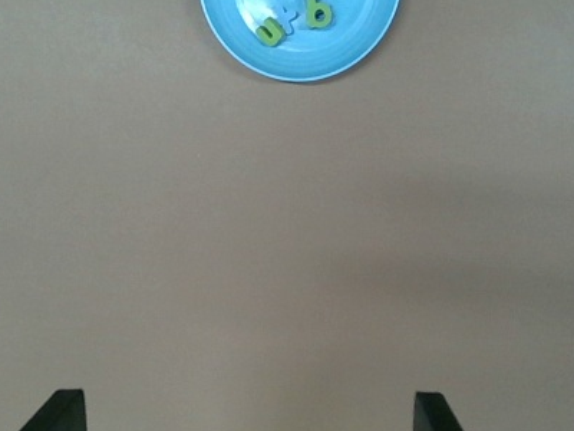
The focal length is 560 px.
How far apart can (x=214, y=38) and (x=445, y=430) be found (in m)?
0.52

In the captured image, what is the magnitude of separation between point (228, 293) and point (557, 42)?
440 mm

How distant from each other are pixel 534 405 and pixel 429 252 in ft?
0.75

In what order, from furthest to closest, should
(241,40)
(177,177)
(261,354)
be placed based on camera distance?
(261,354)
(177,177)
(241,40)

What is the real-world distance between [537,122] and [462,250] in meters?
0.16

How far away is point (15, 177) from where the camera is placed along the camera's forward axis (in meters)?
0.61

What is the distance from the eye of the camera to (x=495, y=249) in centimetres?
61.6

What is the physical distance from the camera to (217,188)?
23.95 inches

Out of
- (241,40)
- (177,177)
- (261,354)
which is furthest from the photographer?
(261,354)

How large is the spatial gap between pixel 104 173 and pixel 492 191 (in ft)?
1.39

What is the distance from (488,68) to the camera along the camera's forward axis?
22.68 inches

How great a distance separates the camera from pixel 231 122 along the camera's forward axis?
594mm

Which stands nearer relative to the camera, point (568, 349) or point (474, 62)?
point (474, 62)

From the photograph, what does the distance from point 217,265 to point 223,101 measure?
18.1 centimetres

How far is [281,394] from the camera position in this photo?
65.7cm

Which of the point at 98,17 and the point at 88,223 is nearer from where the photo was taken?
the point at 98,17

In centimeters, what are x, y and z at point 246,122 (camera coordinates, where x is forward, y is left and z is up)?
(59.3, 4.4, 9.9)

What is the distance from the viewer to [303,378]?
0.65m

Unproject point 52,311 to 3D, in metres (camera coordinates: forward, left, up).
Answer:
(0.642, 0.272, -0.111)

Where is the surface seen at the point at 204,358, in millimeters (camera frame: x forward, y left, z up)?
(650, 97, -167)

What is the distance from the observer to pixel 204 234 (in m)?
0.62

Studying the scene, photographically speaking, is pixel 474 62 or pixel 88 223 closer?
pixel 474 62

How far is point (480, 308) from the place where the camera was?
24.80 inches
